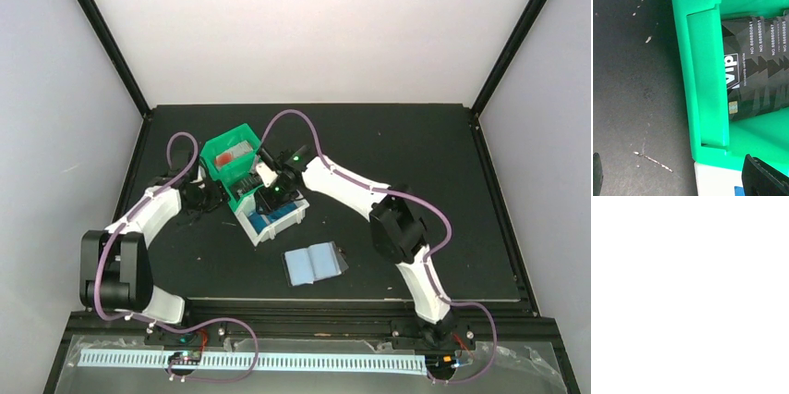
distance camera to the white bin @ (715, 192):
15 cm
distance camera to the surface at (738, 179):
14 cm
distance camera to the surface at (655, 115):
16 cm
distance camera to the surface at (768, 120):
18 cm
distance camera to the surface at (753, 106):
19 cm
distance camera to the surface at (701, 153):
14 cm
